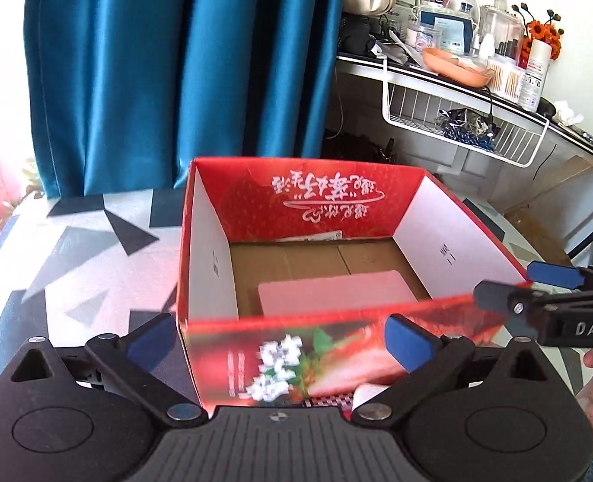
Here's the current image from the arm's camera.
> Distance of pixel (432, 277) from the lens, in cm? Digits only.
37.3
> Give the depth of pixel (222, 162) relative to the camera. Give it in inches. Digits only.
13.4
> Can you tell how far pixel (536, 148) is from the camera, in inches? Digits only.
18.6
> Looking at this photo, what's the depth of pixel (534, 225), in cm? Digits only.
100.8
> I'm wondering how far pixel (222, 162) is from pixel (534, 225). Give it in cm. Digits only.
121.4
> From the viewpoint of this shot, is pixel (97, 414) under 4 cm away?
No
